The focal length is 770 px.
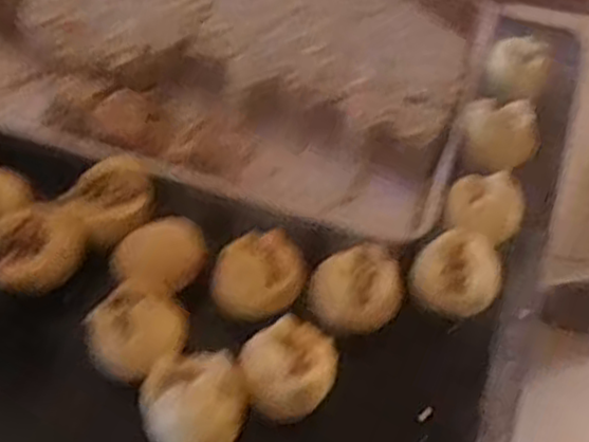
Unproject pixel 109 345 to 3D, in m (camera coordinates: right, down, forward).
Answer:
(-0.153, 0.102, 0.636)

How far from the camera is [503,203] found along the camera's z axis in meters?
0.731

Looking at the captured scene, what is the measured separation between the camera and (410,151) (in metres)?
0.783

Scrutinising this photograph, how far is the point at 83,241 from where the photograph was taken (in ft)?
2.309

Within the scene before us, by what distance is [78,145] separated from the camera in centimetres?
78.7

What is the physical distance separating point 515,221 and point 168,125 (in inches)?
15.01

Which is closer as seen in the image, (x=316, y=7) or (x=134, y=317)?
(x=134, y=317)

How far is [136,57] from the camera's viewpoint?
0.822 m

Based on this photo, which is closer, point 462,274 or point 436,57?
point 462,274

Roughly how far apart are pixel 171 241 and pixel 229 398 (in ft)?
0.541

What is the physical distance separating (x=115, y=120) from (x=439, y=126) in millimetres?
335

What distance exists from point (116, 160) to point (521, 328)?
16.48 inches

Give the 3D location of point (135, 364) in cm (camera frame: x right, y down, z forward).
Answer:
(-13.1, 11.8, 63.6)

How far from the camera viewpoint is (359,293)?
2.200 feet

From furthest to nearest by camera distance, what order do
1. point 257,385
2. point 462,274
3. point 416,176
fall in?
point 416,176 > point 462,274 > point 257,385

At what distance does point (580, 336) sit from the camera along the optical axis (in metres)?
1.534

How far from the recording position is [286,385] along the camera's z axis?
0.612 metres

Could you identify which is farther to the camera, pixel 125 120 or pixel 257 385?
pixel 125 120

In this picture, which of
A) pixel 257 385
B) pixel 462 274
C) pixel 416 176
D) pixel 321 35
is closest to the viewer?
pixel 257 385

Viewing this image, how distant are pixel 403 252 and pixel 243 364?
18.9cm

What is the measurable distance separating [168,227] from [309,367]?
18.7 centimetres

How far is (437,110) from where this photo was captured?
805mm

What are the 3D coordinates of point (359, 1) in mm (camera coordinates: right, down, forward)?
(77, -262, 923)
